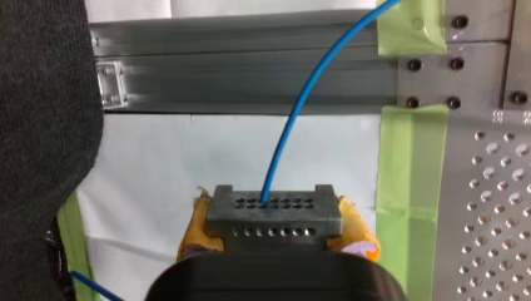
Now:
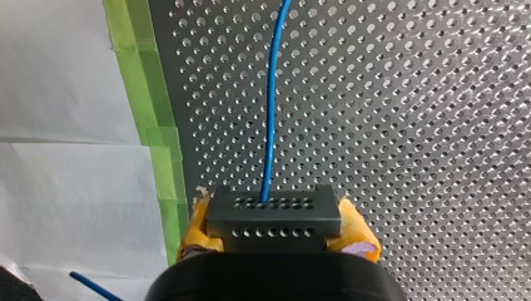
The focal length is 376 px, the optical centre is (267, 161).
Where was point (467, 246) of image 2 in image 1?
out of view
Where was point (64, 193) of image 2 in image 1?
out of view
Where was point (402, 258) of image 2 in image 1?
out of view
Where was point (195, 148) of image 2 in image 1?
out of view
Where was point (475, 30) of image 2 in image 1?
out of view
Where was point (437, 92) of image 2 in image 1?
out of view
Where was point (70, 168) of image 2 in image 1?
out of view
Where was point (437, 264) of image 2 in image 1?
out of view
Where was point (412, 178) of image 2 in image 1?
out of view
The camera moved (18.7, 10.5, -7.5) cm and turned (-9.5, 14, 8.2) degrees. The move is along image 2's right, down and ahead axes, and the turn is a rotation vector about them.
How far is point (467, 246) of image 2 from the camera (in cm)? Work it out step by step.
In image 1: out of view, so can't triangulate
Estimated depth ≈ 51.3 cm
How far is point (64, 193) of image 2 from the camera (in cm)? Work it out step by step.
In image 1: out of view, so can't triangulate
Estimated depth ≈ 54.5 cm
